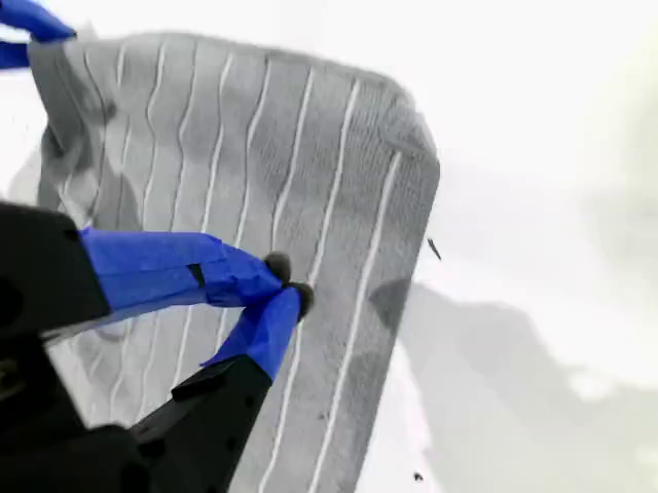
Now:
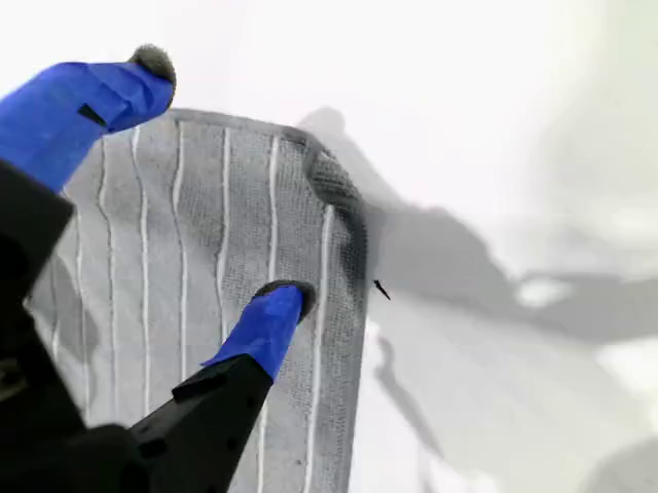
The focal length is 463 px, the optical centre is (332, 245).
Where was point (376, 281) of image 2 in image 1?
[430, 241]
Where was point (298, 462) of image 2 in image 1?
[321, 416]
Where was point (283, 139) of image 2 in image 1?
[364, 82]
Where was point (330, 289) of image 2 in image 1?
[382, 241]
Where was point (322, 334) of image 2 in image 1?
[366, 288]
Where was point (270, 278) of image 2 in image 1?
[324, 226]
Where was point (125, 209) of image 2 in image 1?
[201, 142]
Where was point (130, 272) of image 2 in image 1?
[193, 206]
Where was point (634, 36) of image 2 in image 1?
out of view
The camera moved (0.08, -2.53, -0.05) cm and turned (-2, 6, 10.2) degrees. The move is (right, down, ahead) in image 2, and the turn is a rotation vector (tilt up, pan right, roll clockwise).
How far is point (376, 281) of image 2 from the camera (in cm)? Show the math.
In image 1: (430, 241)
Lens distortion: small
With the camera's turn undone = (430, 241) rotated by (2, -6, -10.2) degrees = (377, 212)
Disparity in y = 212 - 281 = -69 px
Pixels from centre = 212 - 245 = -33 px
Depth = (focal length * move down - pixels from centre * move ahead) / disparity = (463 * (-2.53) - (-33) * (-0.05)) / (-69) = (-1171.39 - 1.65) / (-69) = -1173.04 / (-69) = 17.0 cm
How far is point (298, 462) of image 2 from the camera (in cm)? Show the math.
In image 1: (321, 416)
Lens distortion: small
With the camera's turn undone = (321, 416) rotated by (2, -6, -10.2) degrees = (302, 402)
Disparity in y = 402 - 462 = -60 px
Pixels from centre = 402 - 245 = 157 px
Depth = (focal length * move down - pixels from centre * move ahead) / disparity = (463 * (-2.53) - 157 * (-0.05)) / (-60) = (-1171.39 - (-7.85)) / (-60) = -1163.54 / (-60) = 19.4 cm
